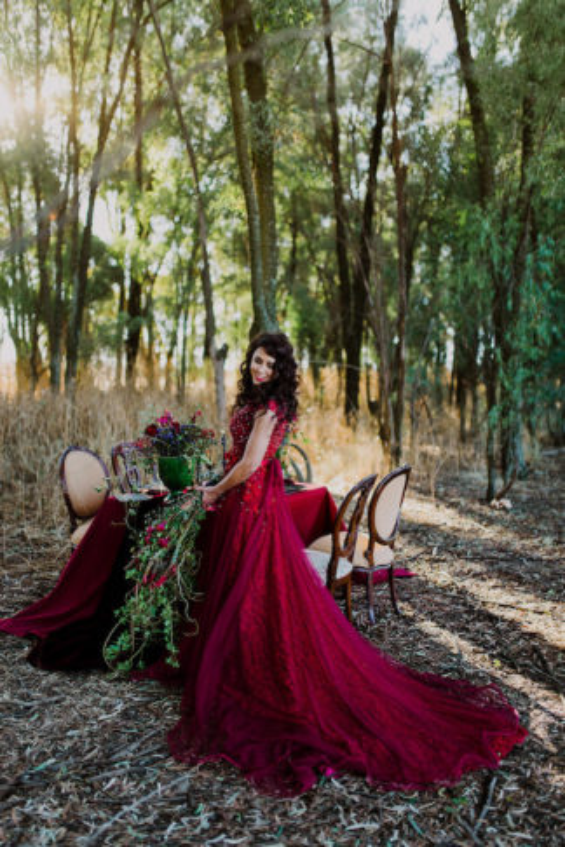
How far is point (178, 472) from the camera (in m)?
3.09
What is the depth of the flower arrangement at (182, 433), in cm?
306.2
